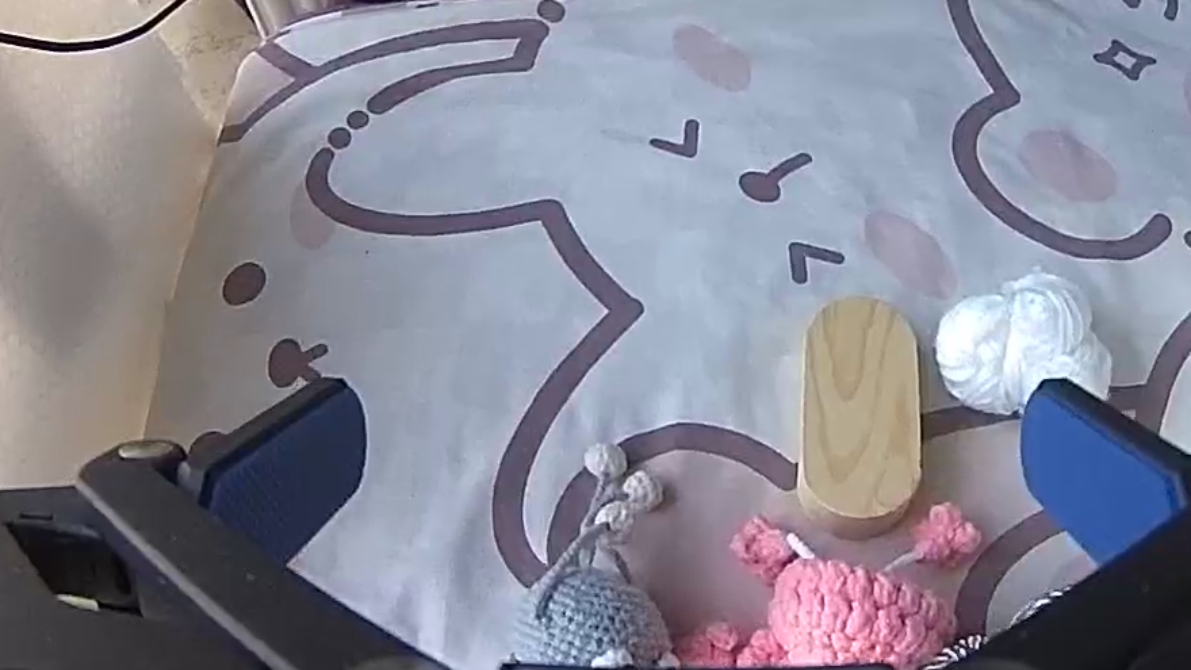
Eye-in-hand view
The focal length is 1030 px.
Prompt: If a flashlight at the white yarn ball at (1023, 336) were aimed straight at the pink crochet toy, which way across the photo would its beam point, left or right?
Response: left

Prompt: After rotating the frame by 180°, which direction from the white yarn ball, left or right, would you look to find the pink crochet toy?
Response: right

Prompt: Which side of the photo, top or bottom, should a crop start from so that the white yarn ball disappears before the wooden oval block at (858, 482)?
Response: top

